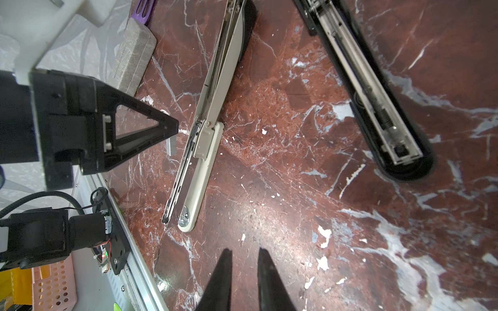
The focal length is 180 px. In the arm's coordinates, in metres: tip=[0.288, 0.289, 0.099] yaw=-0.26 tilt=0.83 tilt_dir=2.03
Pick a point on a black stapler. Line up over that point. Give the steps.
Black stapler: pixel (377, 94)
Going straight down, the gripper lands at: (296, 223)
Error right in the image ≈ 0.067 m
Error up in the image ≈ 0.090 m
Image right, in the arm's axes = (cos(yaw), sin(yaw)) = (cos(-0.26), sin(-0.26)) = (0.966, -0.257)
Image up, in the arm's axes = (-sin(yaw), cos(yaw)) = (0.257, 0.966)
Move = error right · image right + error up · image up = 0.067 · (0.966, -0.257) + 0.090 · (0.257, 0.966) = (0.088, 0.070) m
Target = tip + move = (0.288, 0.289) + (0.088, 0.070) = (0.376, 0.359) m
Length of the move = √(0.088² + 0.070²) = 0.112 m
Lined up before moving (within 0.02 m)? 0.112 ≥ 0.02, so no
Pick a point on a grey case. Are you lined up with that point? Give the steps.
Grey case: pixel (131, 59)
Going straight down, the gripper lands at: (296, 223)
Error right in the image ≈ -0.291 m
Error up in the image ≈ 0.251 m
Image right, in the arm's axes = (cos(yaw), sin(yaw)) = (cos(-0.26), sin(-0.26)) = (0.966, -0.257)
Image up, in the arm's axes = (-sin(yaw), cos(yaw)) = (0.257, 0.966)
Move = error right · image right + error up · image up = -0.291 · (0.966, -0.257) + 0.251 · (0.257, 0.966) = (-0.217, 0.317) m
Target = tip + move = (0.288, 0.289) + (-0.217, 0.317) = (0.071, 0.606) m
Length of the move = √((-0.217)² + 0.317²) = 0.384 m
Lined up (within 0.02 m)? 0.384 ≥ 0.02, so no
